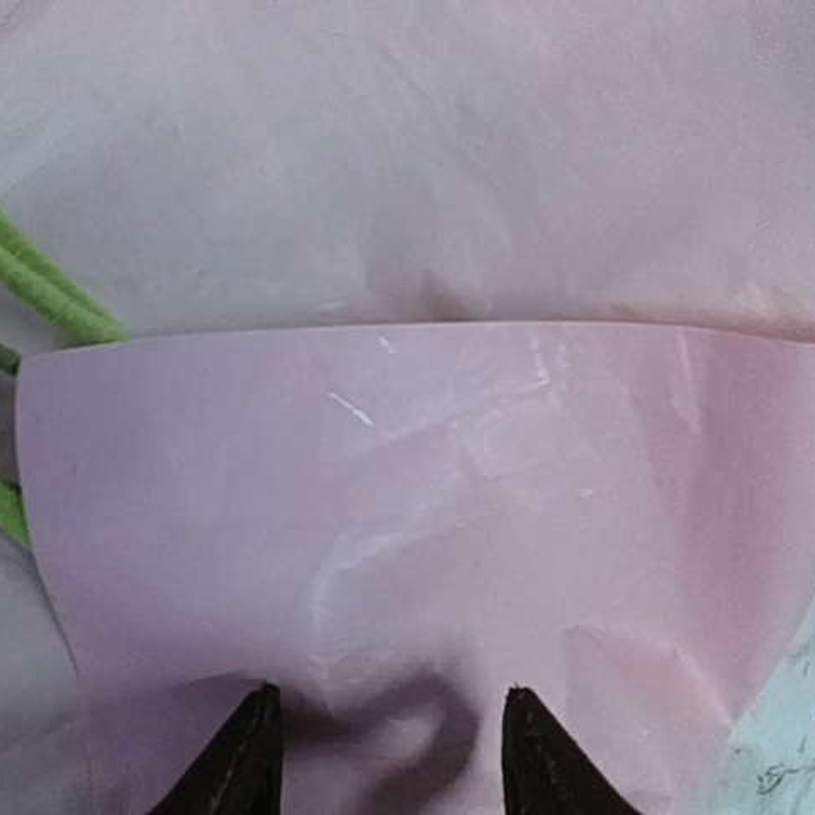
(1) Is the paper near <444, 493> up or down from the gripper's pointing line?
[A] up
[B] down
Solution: [A]
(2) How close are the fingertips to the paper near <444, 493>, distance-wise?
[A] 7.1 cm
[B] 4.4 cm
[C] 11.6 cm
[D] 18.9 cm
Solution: [B]
